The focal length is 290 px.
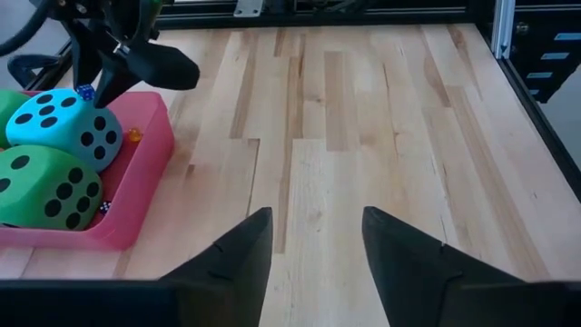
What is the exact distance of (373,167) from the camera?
1.178 ft

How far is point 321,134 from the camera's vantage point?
0.393 meters

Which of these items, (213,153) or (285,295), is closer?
(285,295)

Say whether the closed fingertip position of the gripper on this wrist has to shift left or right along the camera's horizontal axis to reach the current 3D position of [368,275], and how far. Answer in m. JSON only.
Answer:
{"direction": "right", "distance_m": 0.063}

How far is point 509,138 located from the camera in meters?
0.375

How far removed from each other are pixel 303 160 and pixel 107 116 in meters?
0.248

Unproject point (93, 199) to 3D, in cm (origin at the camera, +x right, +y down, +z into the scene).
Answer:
(-22.4, 3.7, 32.7)

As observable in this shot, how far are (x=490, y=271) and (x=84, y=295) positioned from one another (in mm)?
72

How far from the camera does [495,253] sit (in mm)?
291

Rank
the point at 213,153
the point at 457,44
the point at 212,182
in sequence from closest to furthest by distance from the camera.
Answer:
the point at 212,182 < the point at 213,153 < the point at 457,44

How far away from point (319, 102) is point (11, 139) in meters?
0.366

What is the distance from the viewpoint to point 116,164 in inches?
14.88

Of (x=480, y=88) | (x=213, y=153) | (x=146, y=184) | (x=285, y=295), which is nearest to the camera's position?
(x=285, y=295)

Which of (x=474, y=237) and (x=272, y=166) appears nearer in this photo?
(x=474, y=237)

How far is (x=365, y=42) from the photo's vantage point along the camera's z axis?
0.515m

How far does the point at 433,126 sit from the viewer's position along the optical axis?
39.2 cm

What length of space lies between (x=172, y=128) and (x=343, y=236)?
0.907 feet

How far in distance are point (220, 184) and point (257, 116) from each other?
0.119 meters

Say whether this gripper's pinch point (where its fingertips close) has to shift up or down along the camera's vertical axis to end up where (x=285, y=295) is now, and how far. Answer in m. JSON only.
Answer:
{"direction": "down", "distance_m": 0.103}

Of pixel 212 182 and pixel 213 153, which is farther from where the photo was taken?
pixel 213 153

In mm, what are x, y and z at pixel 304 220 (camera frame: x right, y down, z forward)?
(13, 59, 322)

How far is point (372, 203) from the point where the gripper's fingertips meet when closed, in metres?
0.236

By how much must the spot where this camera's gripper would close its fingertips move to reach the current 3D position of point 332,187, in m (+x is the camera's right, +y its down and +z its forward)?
(0.036, 0.005, 0.236)

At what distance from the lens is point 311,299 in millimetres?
275

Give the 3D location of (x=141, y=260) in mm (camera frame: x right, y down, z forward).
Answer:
(-158, 98, 305)

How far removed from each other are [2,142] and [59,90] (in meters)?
0.081

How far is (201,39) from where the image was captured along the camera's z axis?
0.542 metres
